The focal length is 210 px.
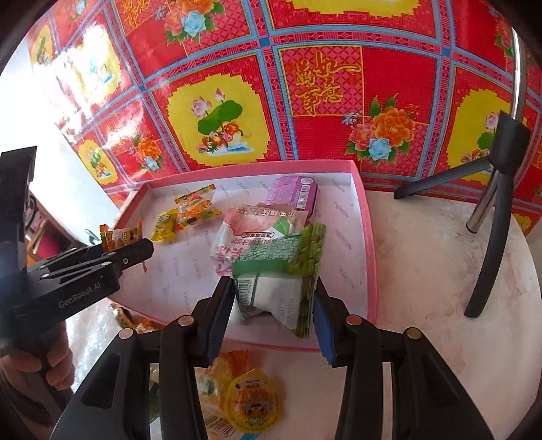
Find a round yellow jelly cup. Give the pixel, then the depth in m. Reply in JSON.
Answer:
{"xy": [252, 402], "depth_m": 0.094}

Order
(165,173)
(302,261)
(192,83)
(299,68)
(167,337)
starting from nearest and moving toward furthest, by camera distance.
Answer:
(167,337)
(302,261)
(299,68)
(192,83)
(165,173)

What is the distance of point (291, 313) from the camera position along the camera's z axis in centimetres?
9.7

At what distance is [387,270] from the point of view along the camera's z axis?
0.486ft

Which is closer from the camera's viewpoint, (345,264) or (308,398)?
(308,398)

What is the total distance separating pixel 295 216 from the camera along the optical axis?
15.7 centimetres

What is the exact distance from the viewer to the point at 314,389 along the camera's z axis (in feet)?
0.348

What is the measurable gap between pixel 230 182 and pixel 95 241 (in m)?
0.999

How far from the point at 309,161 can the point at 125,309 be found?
23.0 cm

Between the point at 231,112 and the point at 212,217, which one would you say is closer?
the point at 231,112

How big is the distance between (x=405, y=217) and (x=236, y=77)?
204mm

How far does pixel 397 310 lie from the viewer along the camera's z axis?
12.6 centimetres

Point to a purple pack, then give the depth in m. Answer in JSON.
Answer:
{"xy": [294, 193], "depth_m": 0.193}

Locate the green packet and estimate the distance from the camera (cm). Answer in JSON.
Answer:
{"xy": [280, 281], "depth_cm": 9.9}

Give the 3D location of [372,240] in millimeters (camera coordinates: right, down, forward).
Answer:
(69, 10, 131)

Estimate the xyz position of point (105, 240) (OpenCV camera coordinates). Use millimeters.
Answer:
(-148, 12, 142)

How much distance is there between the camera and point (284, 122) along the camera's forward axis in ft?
0.574

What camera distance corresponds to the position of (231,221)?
0.554 ft

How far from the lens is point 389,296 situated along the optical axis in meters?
0.135

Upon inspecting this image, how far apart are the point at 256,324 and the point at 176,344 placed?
0.086 m

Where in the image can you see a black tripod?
(497, 210)
